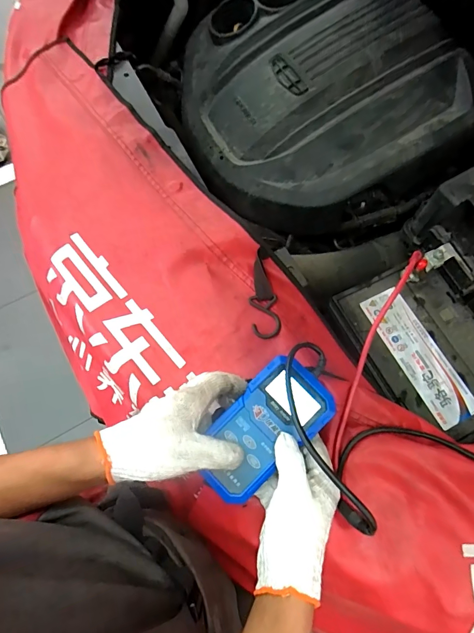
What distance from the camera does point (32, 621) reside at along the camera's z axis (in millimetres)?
224

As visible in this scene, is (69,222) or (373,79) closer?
(69,222)

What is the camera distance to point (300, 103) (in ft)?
2.351

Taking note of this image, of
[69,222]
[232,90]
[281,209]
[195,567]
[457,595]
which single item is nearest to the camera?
[457,595]

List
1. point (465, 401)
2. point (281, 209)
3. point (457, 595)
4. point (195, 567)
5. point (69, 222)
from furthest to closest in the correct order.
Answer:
point (281, 209) > point (69, 222) > point (465, 401) > point (195, 567) > point (457, 595)

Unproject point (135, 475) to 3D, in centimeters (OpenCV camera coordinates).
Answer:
(-8.7, 13.7, 31.7)

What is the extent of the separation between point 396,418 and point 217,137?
64.8 centimetres

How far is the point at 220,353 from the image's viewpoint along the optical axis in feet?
1.437

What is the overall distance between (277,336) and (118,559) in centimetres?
26.7

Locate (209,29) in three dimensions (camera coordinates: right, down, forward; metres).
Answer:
(-0.057, -0.625, 0.872)

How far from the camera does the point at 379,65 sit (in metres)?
0.700

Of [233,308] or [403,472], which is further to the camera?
[233,308]

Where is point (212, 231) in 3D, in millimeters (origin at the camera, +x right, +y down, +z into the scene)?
(-29, -105, 482)

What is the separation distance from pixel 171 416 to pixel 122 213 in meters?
0.316

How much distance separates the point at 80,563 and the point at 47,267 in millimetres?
388

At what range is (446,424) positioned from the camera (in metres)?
0.449

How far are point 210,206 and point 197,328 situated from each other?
0.162 metres

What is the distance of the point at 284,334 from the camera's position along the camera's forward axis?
434 mm

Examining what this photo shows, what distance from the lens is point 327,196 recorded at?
2.102ft

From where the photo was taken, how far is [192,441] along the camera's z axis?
329 mm

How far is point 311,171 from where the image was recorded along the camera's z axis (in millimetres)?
671

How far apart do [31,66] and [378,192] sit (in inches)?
24.45

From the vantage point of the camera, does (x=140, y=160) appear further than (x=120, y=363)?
Yes
